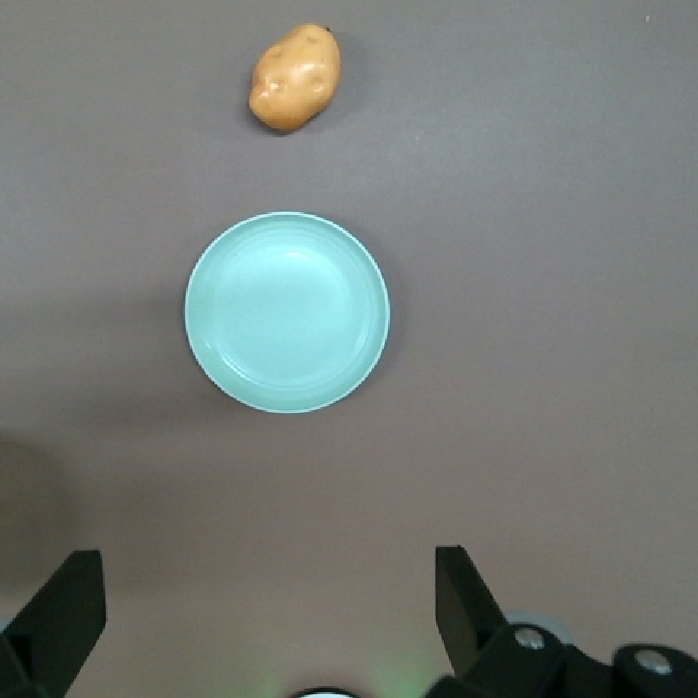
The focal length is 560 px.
1. How much is the width of the pale green round plate in millimeters? No need to be exact. Return JSON.
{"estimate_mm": 198}
